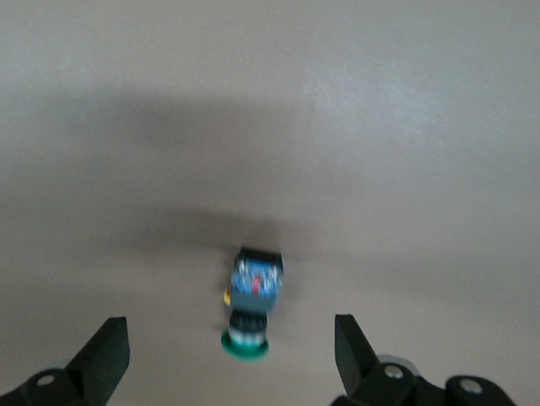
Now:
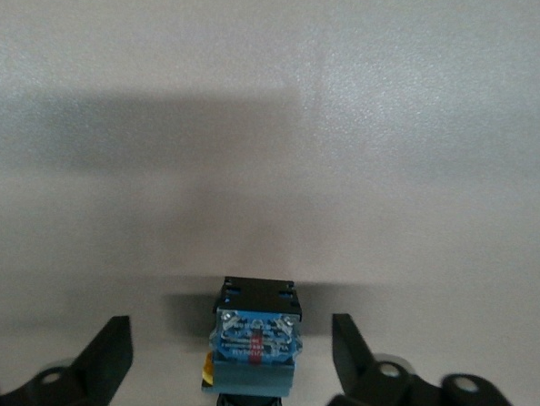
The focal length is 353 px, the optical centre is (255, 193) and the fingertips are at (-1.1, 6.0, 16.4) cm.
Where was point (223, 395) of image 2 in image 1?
[234, 313]
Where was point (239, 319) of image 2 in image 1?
[248, 267]
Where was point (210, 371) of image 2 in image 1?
[229, 297]
